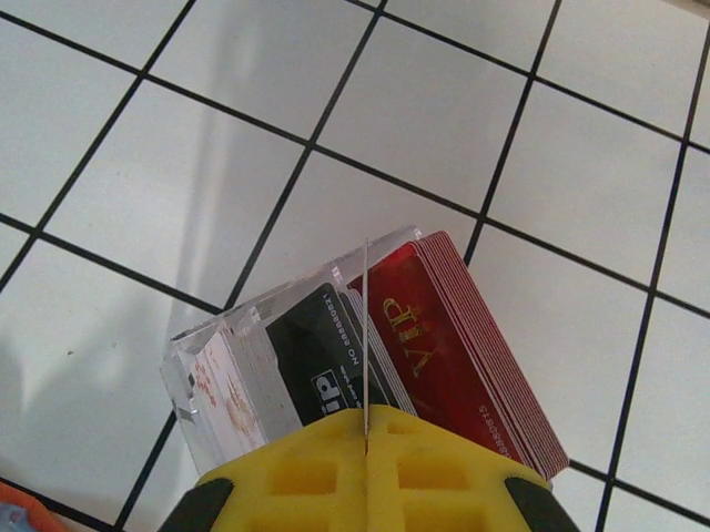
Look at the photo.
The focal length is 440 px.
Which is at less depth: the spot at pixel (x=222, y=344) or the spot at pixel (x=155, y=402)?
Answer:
the spot at pixel (x=222, y=344)
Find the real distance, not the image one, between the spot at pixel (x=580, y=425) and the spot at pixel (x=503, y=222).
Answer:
~10.8 cm
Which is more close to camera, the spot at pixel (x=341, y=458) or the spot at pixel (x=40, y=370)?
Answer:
the spot at pixel (x=341, y=458)
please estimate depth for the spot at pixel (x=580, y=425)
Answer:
~21.2 cm
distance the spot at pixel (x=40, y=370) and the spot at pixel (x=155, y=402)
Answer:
~5.3 cm
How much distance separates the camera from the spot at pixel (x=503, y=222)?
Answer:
~23.5 cm
